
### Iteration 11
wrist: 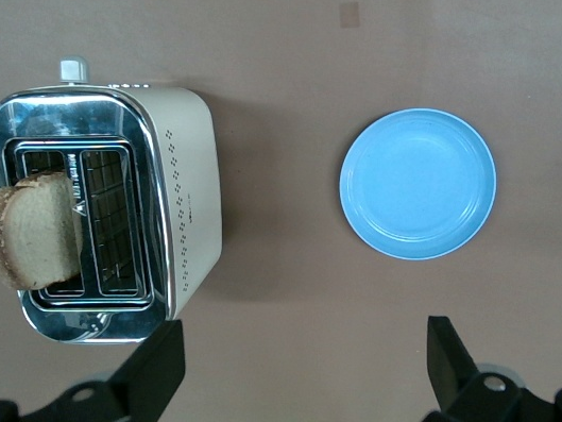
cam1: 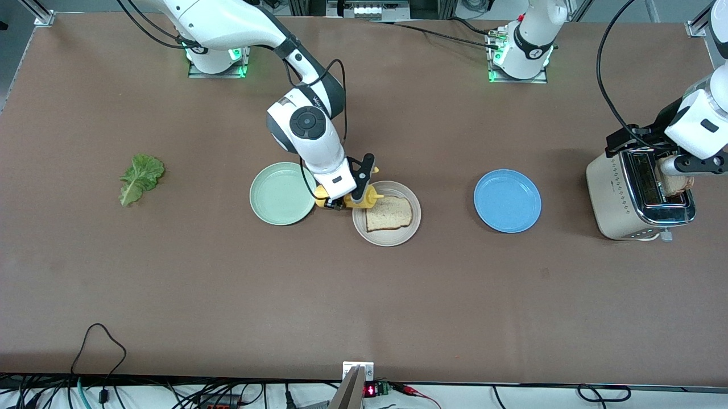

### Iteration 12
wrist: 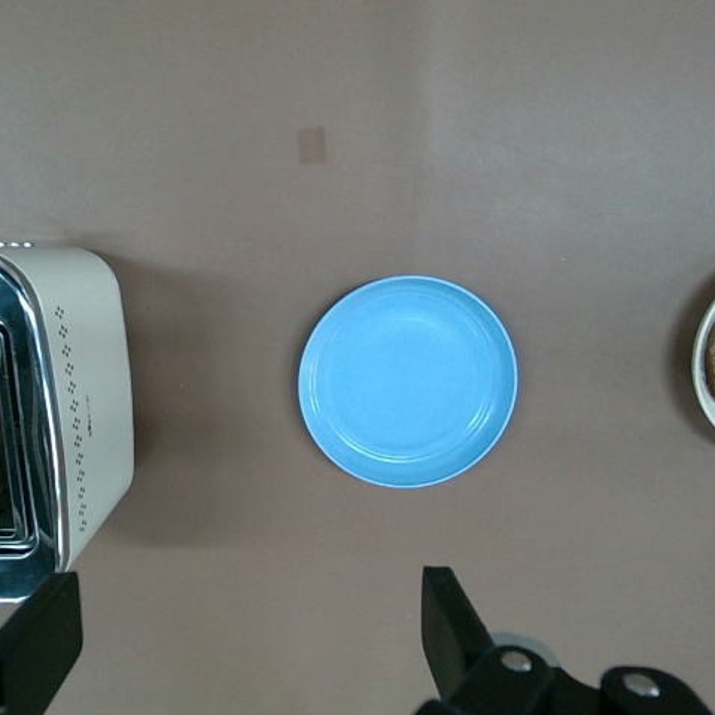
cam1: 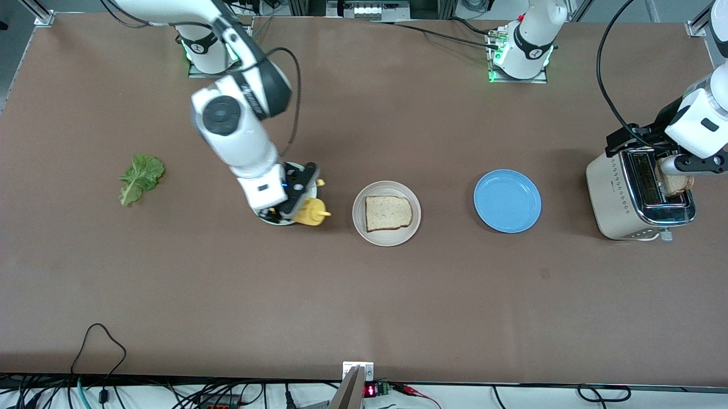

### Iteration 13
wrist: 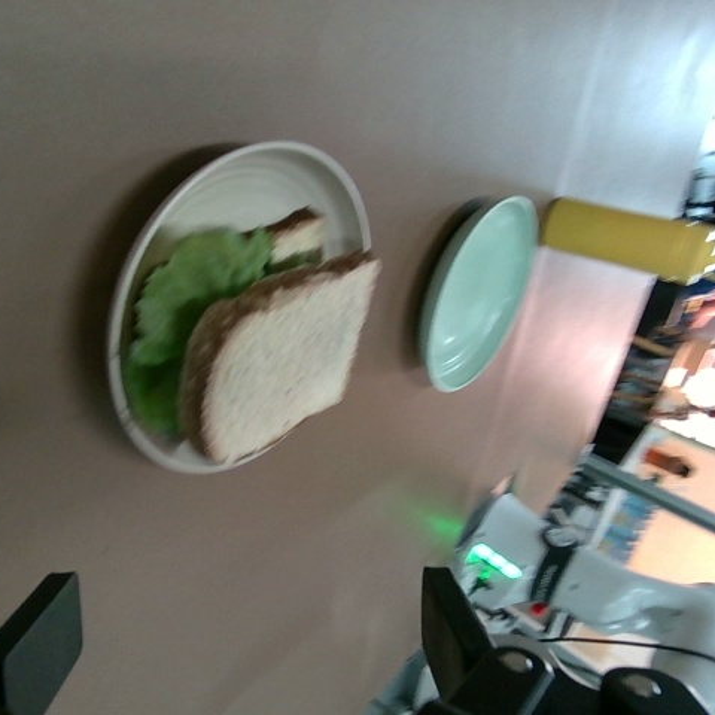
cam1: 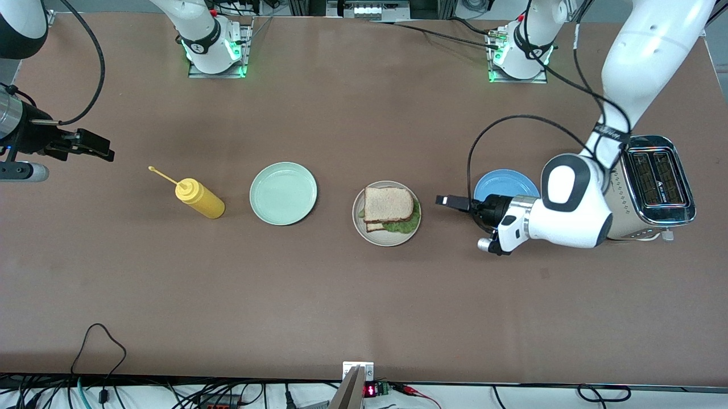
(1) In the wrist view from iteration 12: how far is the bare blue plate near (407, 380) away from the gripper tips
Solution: Close to 396 millimetres.
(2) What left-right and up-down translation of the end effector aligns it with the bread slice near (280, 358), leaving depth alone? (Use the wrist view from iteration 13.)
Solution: Go 4 millimetres right and 52 millimetres up.
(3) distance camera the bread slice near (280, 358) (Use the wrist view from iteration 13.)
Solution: Depth: 312 millimetres.
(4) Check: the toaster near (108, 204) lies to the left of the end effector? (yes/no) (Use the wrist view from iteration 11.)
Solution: yes
